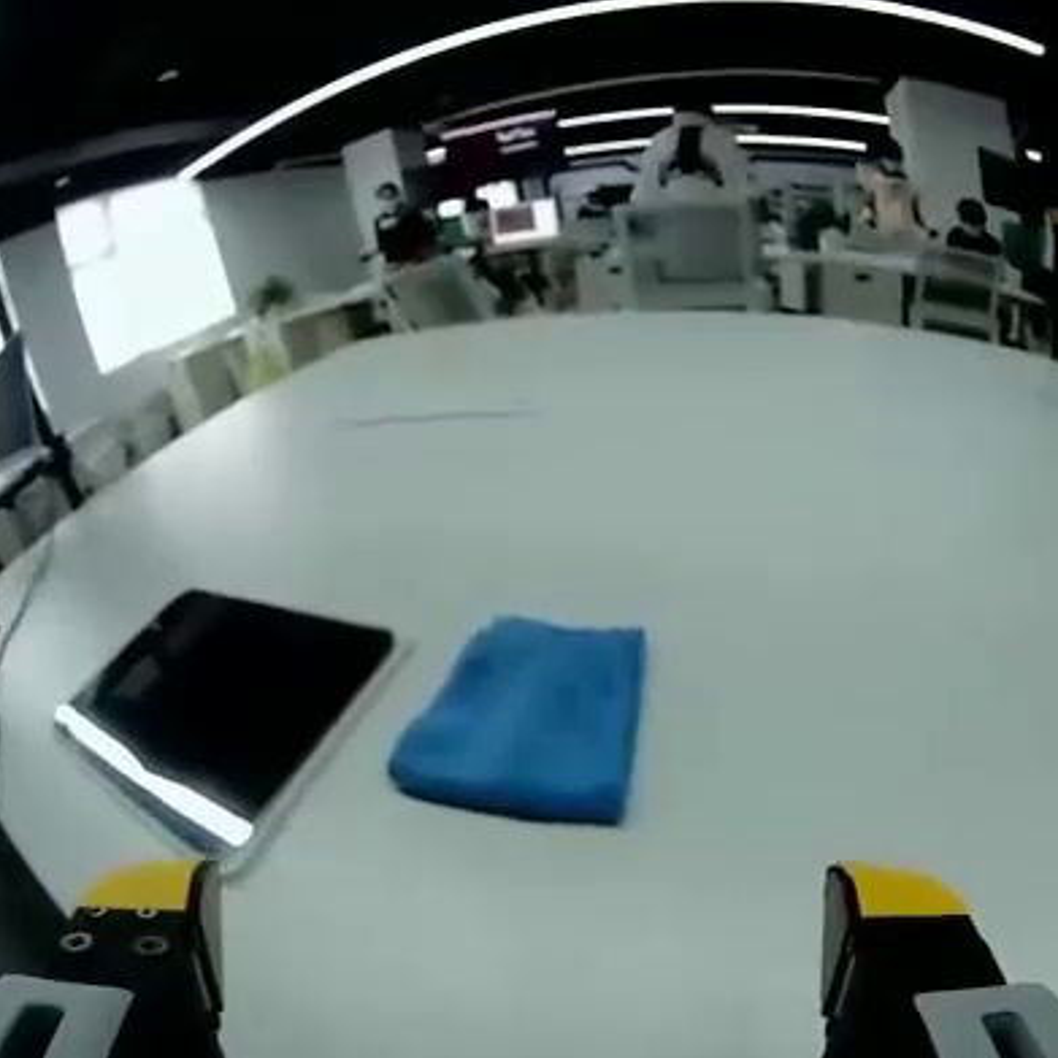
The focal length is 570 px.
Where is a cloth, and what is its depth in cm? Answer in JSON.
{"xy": [529, 721], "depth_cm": 23.3}
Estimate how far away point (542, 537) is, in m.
0.371
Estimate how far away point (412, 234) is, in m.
3.606
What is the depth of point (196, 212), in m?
3.880
